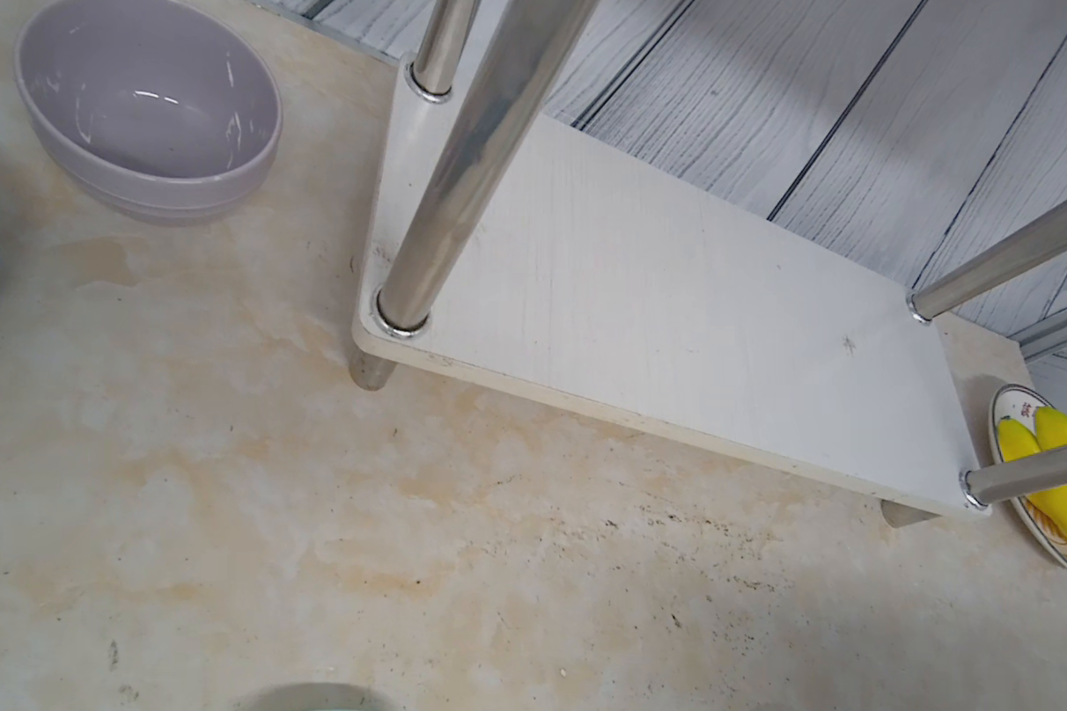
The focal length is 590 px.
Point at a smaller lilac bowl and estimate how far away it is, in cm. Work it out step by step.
Location: (148, 90)
Opposite edges: (74, 177), (219, 23)
Span in the image = √((219 - 74)² + (177 - 23)²) = 212 px
Actual span ≈ 10.8 cm
Depth = focal length × actual span / span in the image = 590 × 10.8 / 212 = 30.1 cm
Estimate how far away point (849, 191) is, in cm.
57.0
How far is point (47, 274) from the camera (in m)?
0.280
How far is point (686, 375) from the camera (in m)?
0.332
